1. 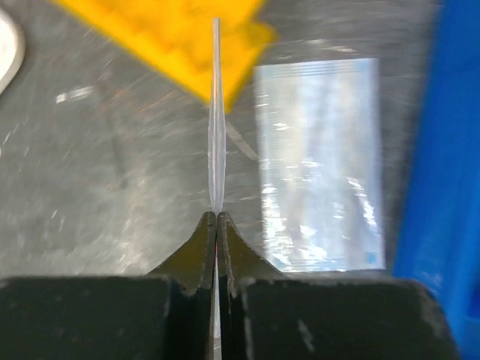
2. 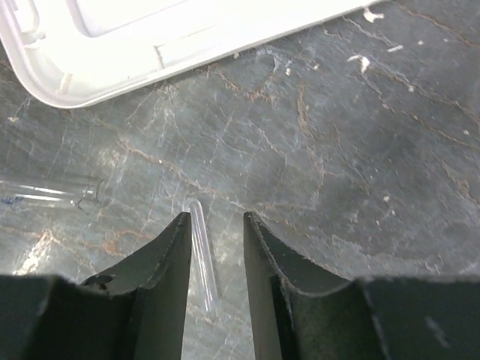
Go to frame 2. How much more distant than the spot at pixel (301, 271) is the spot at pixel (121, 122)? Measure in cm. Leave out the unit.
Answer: 12.0
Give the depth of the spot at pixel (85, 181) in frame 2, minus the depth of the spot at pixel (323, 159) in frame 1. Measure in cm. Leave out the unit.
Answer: -6.2
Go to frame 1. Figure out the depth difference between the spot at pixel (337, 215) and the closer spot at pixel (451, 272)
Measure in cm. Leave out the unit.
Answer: 7.9
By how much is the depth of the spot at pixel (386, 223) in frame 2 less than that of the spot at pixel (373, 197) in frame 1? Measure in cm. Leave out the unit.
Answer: 6.6
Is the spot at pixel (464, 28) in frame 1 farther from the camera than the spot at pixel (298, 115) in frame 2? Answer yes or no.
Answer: Yes.
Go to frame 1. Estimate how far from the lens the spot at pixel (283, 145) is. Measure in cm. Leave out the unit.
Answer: 27.4
